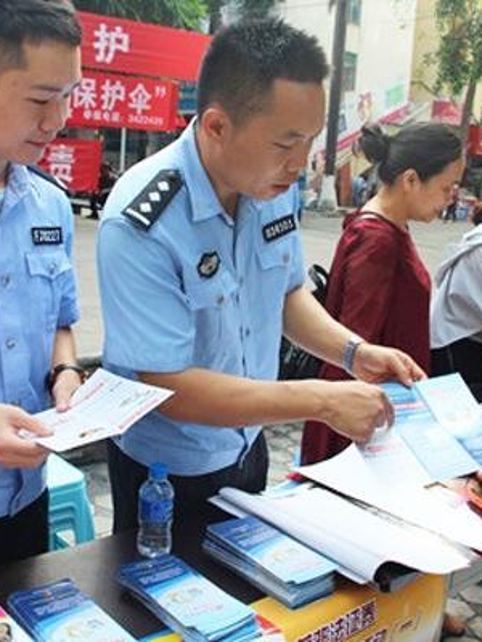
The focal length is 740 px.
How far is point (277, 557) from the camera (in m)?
1.303
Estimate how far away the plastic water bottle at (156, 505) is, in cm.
136.5
